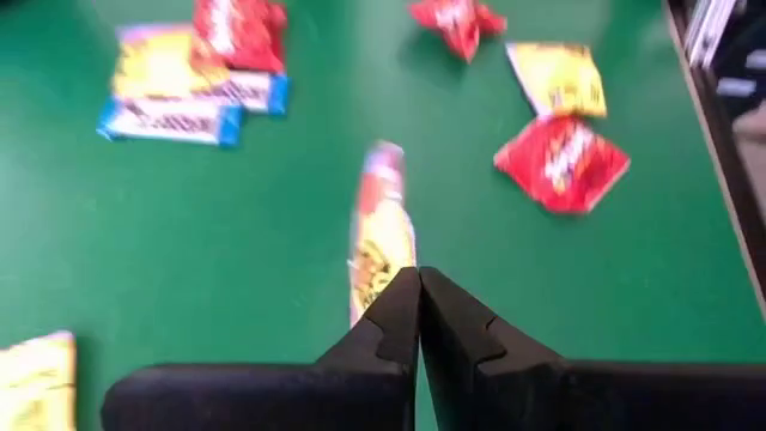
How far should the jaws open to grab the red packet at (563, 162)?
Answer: 73 millimeters.
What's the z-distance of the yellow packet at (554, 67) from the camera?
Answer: 310 millimeters.
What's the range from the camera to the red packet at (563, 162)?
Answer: 279 millimeters.
